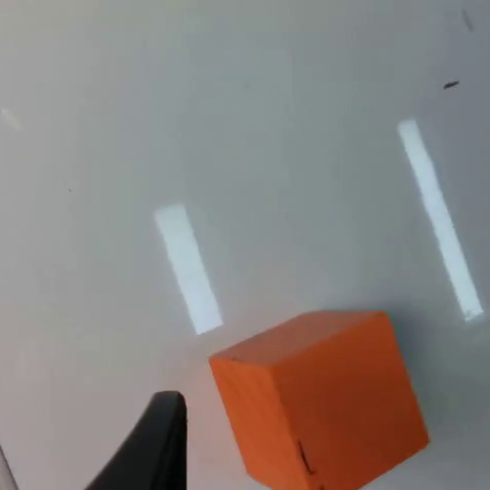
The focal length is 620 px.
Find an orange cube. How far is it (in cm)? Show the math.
Location: (317, 395)
Edge pixels: (235, 434), (407, 374)
Apparent size = sqrt((407 - 235)^2 + (434 - 374)^2) = 182 px
Actual size: about 6.5 cm
Distance = focal length * actual size / apparent size = 620 * 6.5 / 182 = 22.1 cm
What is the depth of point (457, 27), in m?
0.331
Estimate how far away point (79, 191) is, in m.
0.236
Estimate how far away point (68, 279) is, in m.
0.230
